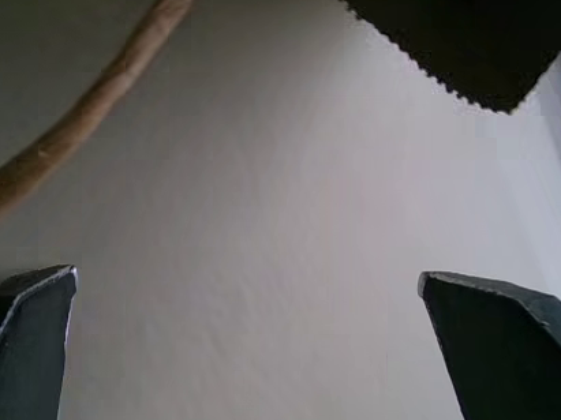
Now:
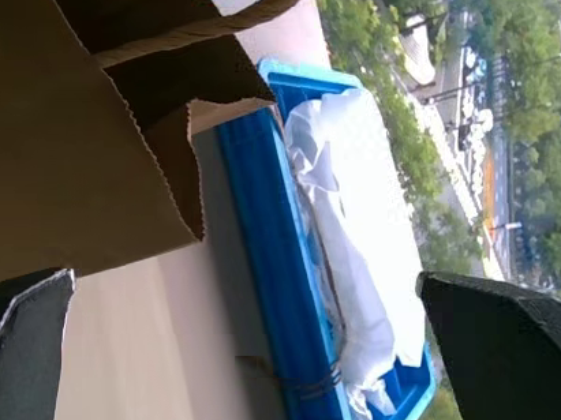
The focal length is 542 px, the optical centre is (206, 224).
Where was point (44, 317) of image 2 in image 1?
on the gripper
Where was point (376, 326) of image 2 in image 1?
out of view
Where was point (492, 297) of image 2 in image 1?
on the gripper
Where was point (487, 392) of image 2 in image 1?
on the gripper
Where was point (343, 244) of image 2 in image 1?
out of view
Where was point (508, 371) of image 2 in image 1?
on the gripper
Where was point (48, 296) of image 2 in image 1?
on the gripper
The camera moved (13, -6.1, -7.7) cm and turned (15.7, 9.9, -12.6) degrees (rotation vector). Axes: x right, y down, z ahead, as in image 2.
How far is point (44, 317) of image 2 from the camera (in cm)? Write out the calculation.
Same point in image 1: it moves with the camera, so can't triangulate
Estimated depth ≈ 8.6 cm
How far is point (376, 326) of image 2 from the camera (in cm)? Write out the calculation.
Same point in image 1: out of view, so can't triangulate
Estimated depth ≈ 42.4 cm
